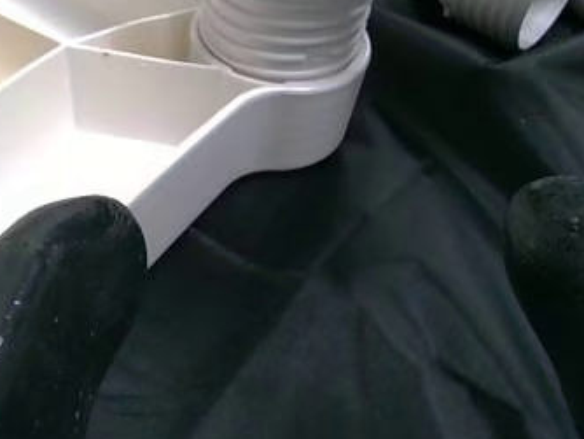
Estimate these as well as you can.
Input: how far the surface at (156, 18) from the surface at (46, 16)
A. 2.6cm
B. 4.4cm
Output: B
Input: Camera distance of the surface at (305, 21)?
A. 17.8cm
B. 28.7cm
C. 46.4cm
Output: A
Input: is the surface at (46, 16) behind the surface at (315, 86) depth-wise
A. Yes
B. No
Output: A
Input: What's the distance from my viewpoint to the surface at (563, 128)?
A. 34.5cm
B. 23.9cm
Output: B
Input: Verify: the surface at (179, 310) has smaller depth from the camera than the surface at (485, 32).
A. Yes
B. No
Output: A
